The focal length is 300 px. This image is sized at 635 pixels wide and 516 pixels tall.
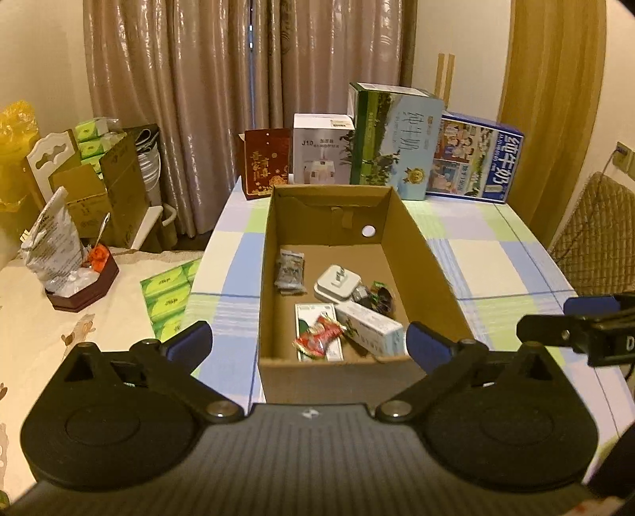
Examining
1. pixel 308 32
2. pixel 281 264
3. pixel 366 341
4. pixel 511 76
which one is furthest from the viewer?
pixel 308 32

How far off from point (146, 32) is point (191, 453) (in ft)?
5.793

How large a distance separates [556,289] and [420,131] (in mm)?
476

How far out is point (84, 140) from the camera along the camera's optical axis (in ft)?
3.208

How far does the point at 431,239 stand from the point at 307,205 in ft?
0.942

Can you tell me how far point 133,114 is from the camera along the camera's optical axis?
4.554ft

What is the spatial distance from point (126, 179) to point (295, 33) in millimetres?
1045

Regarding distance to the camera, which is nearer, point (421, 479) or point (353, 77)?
point (421, 479)

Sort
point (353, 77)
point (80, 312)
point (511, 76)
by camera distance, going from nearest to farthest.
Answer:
point (511, 76)
point (80, 312)
point (353, 77)

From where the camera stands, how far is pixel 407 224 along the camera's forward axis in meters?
0.438

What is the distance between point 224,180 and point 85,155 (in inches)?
33.60

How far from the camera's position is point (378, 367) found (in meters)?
0.247

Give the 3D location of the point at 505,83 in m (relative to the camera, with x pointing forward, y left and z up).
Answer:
(0.614, -0.565, 0.486)

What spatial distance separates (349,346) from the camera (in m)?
0.394

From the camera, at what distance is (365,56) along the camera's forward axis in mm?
1279

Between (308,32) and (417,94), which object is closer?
(417,94)

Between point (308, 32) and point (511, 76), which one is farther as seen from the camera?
point (308, 32)

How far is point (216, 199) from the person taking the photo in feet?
5.711

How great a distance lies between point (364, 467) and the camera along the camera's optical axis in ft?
0.140

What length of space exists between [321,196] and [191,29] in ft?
4.378

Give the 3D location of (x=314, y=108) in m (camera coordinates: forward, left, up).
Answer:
(1.432, -0.026, 0.752)

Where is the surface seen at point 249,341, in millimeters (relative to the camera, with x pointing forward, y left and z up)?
(401, 85, -129)

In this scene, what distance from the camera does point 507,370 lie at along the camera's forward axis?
0.216 ft
